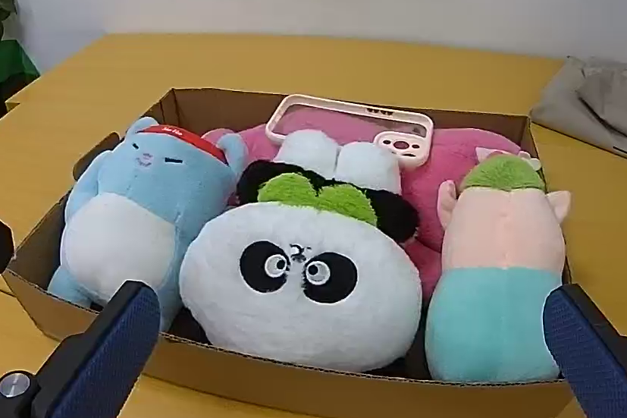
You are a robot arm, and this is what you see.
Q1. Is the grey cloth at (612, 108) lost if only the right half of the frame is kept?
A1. No

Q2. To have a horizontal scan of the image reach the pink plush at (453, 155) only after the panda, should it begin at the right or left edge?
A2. Left

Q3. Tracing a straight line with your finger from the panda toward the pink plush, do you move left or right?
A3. Right

